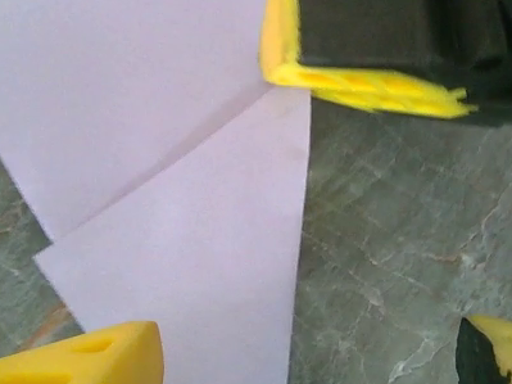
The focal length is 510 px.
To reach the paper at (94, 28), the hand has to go left.
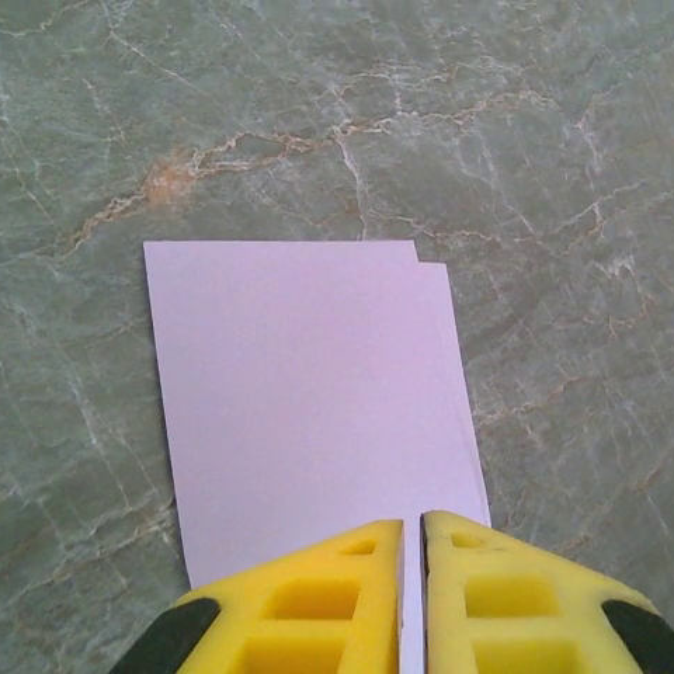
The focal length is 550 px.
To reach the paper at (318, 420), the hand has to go left.
